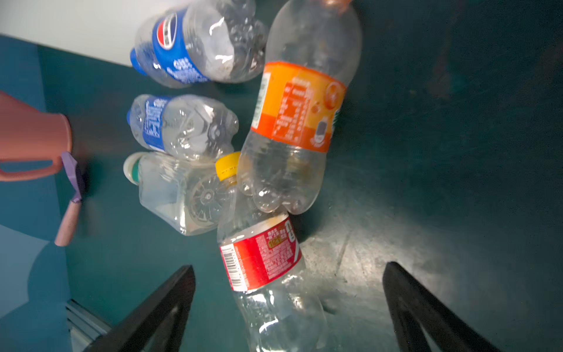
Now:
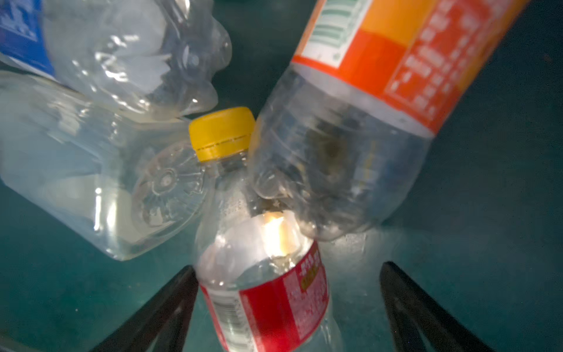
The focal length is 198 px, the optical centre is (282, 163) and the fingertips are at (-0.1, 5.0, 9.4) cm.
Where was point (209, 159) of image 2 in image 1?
[223, 179]
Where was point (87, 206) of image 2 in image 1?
[174, 211]
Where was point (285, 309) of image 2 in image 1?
[257, 256]
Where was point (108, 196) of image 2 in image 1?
[181, 204]
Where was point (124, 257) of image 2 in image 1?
[187, 237]
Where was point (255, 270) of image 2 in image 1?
[241, 233]
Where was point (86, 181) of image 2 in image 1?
[173, 198]
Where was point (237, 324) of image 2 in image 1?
[234, 265]
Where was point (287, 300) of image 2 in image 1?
[259, 251]
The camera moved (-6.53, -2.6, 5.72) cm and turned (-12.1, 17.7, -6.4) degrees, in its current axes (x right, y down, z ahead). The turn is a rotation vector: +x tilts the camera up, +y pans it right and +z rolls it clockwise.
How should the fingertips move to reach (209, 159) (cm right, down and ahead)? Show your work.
Same point in image 1: (223, 179)
Lens distortion: small
With the camera's turn undone = (223, 179) rotated by (12.1, -17.7, 6.4) degrees = (147, 124)
Disparity in x = 147 − 209 = -62 px
Pixels from centre = 147 − 282 = -135 px
Depth = (focal length × move right − pixels from centre × move ahead) ÷ disparity = (198 × (-6.53) − (-135) × 5.72) ÷ (-62) = (-1292.94 − (-772.2)) ÷ (-62) = -520.74 ÷ (-62) = 8.4 cm
Right of the camera = (x − centre x) × depth ÷ focal length = (209 − 282) × 8.4 ÷ 198 = -3.1 cm
Down from the camera = (y − centre y) × depth ÷ focal length = (159 − 163) × 8.4 ÷ 198 = -0.2 cm
From the fingertips = (right, down, depth) − fingertips = (-3.1, -0.2, 8.4) − (-0.1, 5.0, 9.4) = (-3.0, -5.2, -1.0) cm
Between the fingers? no
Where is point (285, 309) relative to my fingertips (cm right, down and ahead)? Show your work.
Same point in image 1: (257, 256)
Lens distortion: small
With the camera's turn undone = (257, 256) rotated by (12.1, -17.7, 6.4) degrees = (186, 208)
Disparity in y = 208 − 309 = -101 px
Pixels from centre = 208 − 163 = 45 px
Depth = (focal length × move down − pixels from centre × move ahead) ÷ disparity = (198 × (-2.6) − 45 × 5.72) ÷ (-101) = (-514.8 − 257.4) ÷ (-101) = -772.2 ÷ (-101) = 7.6 cm
Right of the camera ≈ 0.1 cm
Down from the camera ≈ 5.3 cm
From the fingertips = (right, down, depth) − fingertips = (0.1, 5.3, 7.6) − (-0.1, 5.0, 9.4) = (0.2, 0.3, -1.8) cm
Between the fingers? yes
